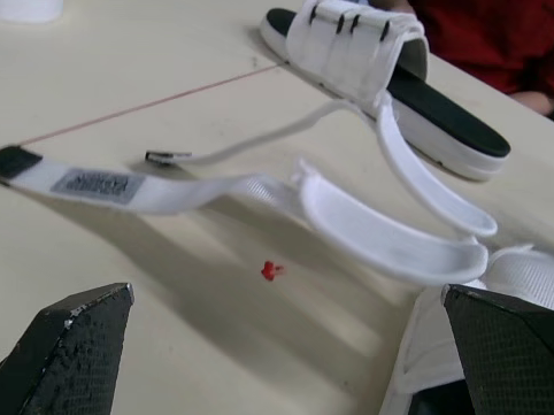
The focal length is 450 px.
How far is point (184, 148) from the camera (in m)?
0.248
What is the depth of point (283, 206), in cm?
16.8
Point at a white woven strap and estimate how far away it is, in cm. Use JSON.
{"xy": [351, 45], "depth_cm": 36.6}
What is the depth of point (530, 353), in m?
0.071
